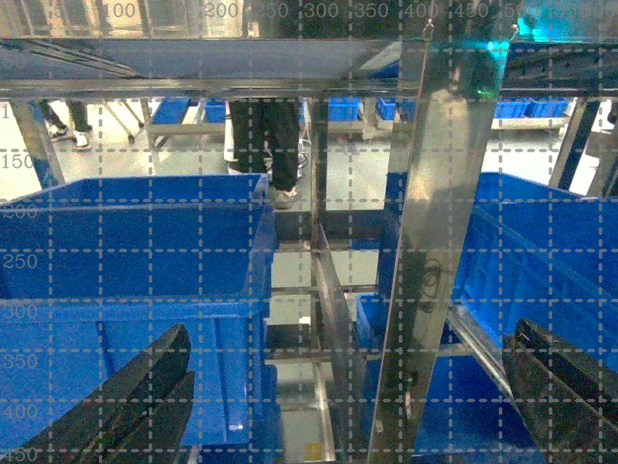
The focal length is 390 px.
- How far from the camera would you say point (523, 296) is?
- 19.0 inches.
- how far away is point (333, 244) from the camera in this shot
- 40.2 inches.
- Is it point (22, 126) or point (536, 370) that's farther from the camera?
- Point (22, 126).
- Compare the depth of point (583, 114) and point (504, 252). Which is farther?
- Point (583, 114).
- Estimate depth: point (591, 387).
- 2.9 inches.
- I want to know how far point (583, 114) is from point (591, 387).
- 39.7 inches.
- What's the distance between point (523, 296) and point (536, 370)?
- 17.5 inches.
